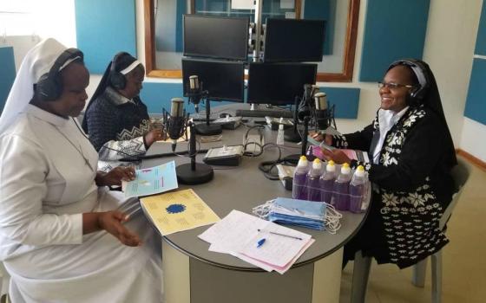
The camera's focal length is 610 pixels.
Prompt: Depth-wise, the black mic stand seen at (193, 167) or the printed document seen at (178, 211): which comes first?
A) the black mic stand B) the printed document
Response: B

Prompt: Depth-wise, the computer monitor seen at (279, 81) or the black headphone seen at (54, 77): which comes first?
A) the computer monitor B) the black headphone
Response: B

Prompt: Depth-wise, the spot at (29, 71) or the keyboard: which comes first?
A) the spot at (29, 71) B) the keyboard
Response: A

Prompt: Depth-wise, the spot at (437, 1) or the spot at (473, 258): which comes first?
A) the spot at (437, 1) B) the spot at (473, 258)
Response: B

